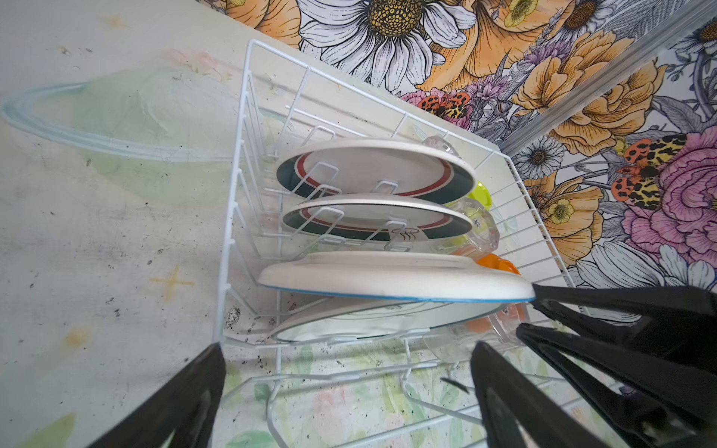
- Can you tell me the distance from the gripper's fingers to the dish rack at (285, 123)? In cm, please.
= 35.3
- to point at the plate at (441, 174) how must the gripper move in left right and up down
In cm, please. Count left and down as positive.
= -8.3, -1.9
- How far in front of the tool tip does the plate at (441, 174) sit along the gripper's axis, ignoring sideways offset? In cm, please.
= 14.8
